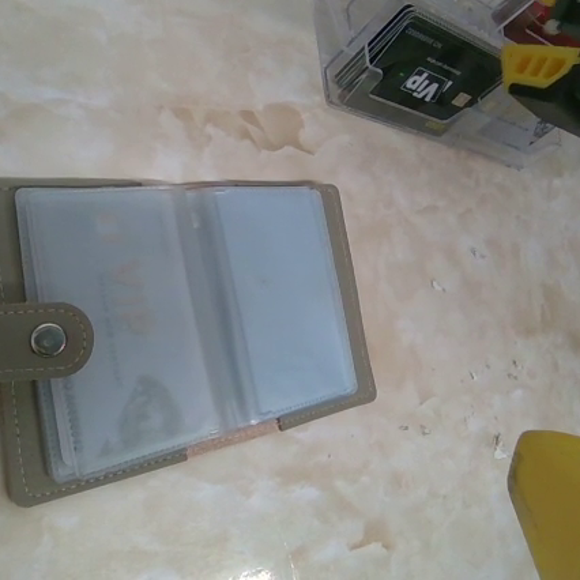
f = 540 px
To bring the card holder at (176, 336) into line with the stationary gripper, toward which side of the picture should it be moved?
right
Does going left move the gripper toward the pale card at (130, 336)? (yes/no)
yes
